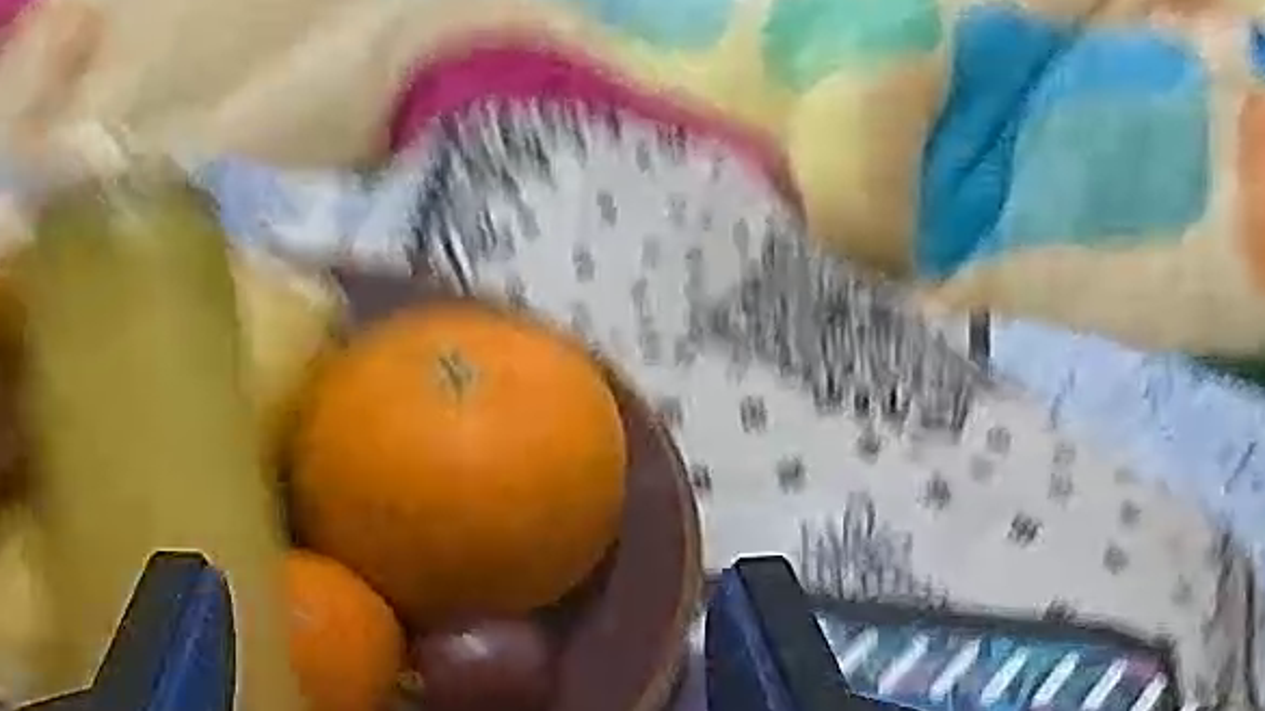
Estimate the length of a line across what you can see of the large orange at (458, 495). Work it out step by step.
True size ~ 5.9 cm
Edges: (458, 305), (458, 619)
Apparent size = 619 - 305 = 314 px
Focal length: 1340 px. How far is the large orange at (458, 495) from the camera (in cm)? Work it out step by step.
Distance = focal length * true size / apparent size = 1340 * 5.9 / 314 = 25.2 cm
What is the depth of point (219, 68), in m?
0.562
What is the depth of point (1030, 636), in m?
0.239
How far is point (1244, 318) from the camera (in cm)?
42.2
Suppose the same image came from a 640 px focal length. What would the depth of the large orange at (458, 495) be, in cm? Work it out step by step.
Distance = focal length * true size / apparent size = 640 * 5.9 / 314 = 12.0 cm
